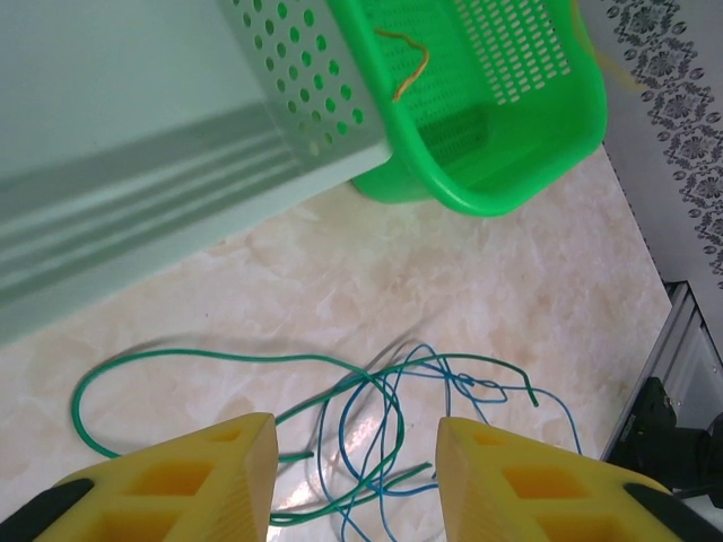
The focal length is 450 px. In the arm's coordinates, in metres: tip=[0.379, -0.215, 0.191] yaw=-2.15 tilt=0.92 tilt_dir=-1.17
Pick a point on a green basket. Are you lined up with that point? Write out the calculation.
Green basket: at (503, 112)
Where the gripper would land if lowered vertically: (162, 411)
Error right in the picture ≈ 0.271 m
Error up in the picture ≈ 0.273 m
Picture right, in the arm's axes = (cos(yaw), sin(yaw)) = (cos(-2.15), sin(-2.15)) = (-0.547, -0.837)
Picture up, in the arm's axes = (-sin(yaw), cos(yaw)) = (0.837, -0.547)
Move = error right · picture right + error up · picture up = 0.271 · (-0.547, -0.837) + 0.273 · (0.837, -0.547) = (0.080, -0.376) m
Target = tip + move = (0.379, -0.215) + (0.080, -0.376) = (0.459, -0.591) m
Length of the move = √(0.080² + (-0.376)²) = 0.384 m
Lined up (within 0.02 m)? 0.384 ≥ 0.02, so no
